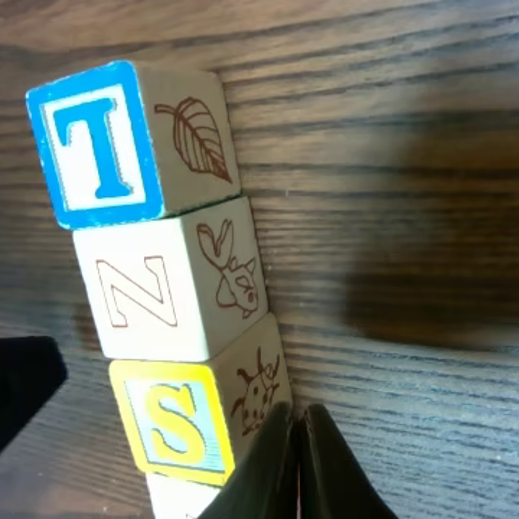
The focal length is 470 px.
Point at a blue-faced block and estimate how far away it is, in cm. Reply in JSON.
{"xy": [129, 117], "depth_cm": 8.7}
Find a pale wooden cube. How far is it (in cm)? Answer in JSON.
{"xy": [173, 276], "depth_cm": 9.3}
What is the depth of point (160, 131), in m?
0.09
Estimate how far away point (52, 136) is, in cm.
9.6
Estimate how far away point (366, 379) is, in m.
0.12
